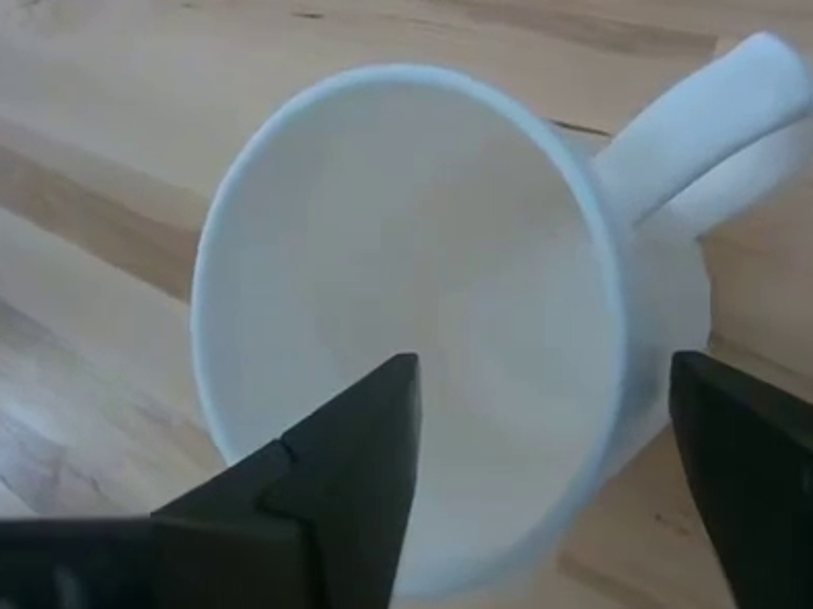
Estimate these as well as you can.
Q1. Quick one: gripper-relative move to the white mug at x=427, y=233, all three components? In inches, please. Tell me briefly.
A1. Head 1.0 inches to the left, 0.1 inches up and 2.4 inches forward.

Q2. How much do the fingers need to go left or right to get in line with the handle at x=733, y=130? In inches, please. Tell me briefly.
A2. Just about 1.1 inches to the right.

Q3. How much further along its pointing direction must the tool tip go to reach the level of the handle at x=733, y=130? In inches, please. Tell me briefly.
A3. Approximately 0.3 inches.

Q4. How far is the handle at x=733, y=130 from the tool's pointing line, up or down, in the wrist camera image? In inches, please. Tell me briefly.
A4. Nudge it 1.5 inches up.

